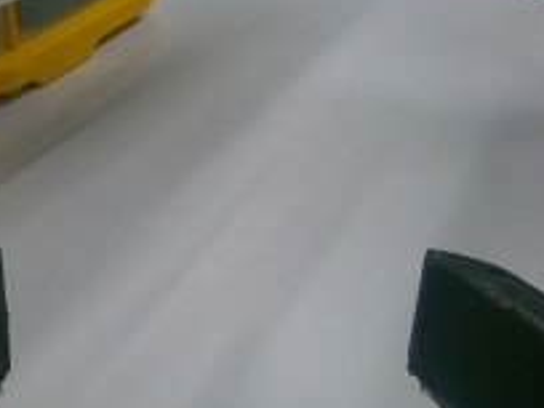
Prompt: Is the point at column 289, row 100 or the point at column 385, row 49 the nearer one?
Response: point at column 289, row 100

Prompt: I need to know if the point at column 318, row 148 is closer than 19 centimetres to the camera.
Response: No

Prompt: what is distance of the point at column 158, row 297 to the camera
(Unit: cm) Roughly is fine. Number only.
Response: 24

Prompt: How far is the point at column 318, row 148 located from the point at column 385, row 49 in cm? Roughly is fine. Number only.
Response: 14

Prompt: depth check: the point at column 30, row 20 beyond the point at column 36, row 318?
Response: Yes

